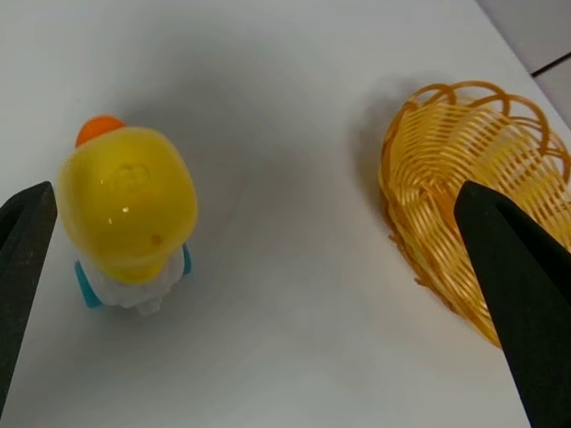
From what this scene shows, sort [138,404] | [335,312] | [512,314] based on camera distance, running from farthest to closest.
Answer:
[335,312] > [138,404] > [512,314]

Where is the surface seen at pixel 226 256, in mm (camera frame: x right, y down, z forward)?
(-35, 25, 301)

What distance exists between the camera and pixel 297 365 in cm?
30.2

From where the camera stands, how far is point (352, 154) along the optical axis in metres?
0.341

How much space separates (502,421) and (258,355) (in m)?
0.159

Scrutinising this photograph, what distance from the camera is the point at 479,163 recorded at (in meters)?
0.329

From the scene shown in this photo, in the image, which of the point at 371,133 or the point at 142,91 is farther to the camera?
the point at 371,133

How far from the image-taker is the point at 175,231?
0.182 m

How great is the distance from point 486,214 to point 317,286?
20.9cm

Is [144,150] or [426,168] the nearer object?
[144,150]

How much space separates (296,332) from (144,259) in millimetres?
146

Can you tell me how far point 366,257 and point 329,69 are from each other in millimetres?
123

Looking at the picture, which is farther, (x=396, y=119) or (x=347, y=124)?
(x=347, y=124)

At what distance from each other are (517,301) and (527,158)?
256mm

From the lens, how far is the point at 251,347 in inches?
11.61

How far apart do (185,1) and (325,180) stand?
14.2 centimetres

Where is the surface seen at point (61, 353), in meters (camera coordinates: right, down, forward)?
(-0.117, 0.074, 0.260)

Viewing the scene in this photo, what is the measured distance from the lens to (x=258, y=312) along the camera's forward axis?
30.1 cm

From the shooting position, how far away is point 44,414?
0.824ft

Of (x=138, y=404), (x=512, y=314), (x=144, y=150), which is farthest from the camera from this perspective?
(x=138, y=404)

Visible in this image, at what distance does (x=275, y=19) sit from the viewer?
0.342 metres

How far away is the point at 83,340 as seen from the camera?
0.871 ft

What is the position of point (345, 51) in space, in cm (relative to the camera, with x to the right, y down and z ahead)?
(3.8, -10.6, 35.4)
